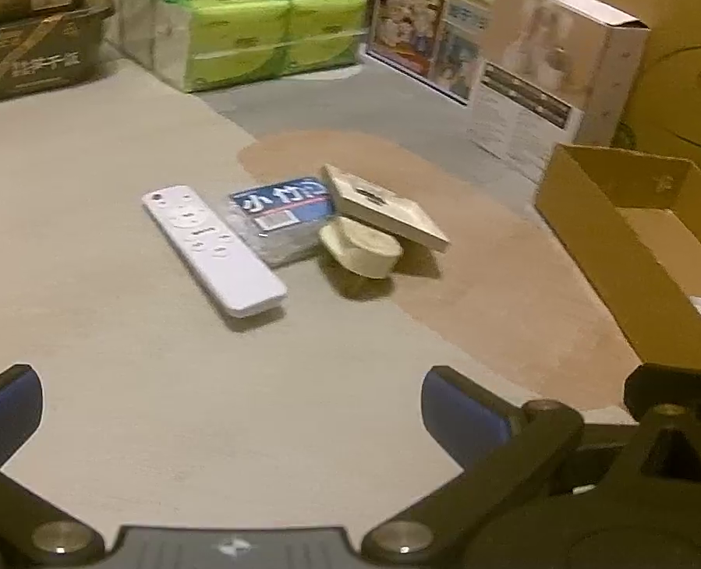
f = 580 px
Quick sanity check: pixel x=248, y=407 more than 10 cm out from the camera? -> Yes
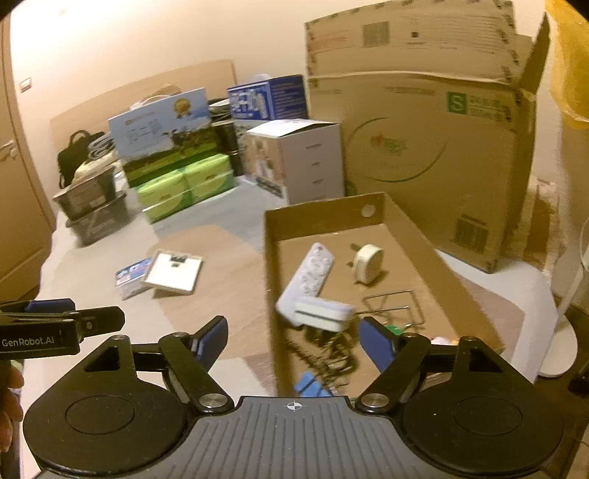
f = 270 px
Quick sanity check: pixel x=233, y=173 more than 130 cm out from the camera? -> No
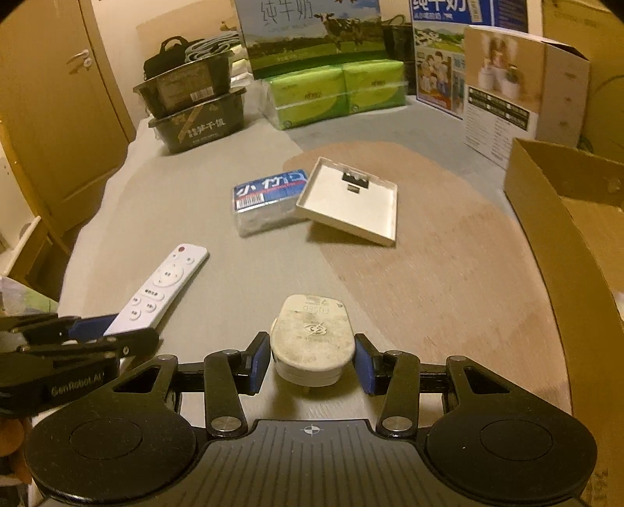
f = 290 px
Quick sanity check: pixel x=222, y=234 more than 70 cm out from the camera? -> No
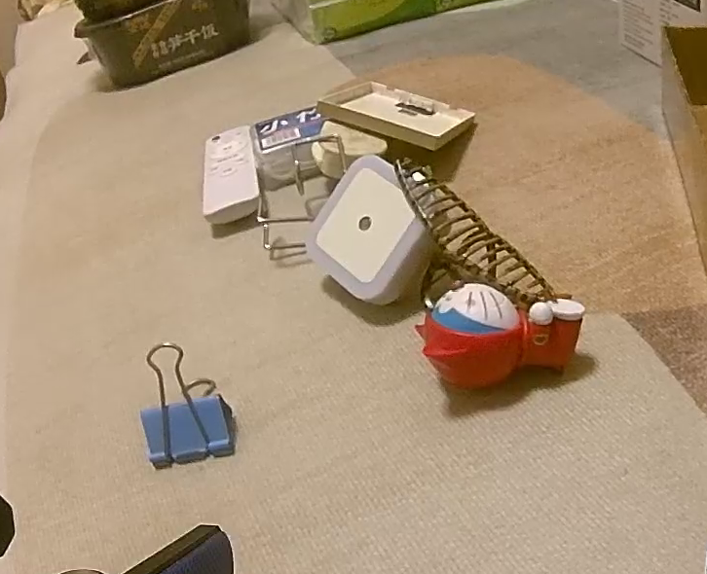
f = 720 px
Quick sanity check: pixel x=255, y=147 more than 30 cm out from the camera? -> Yes
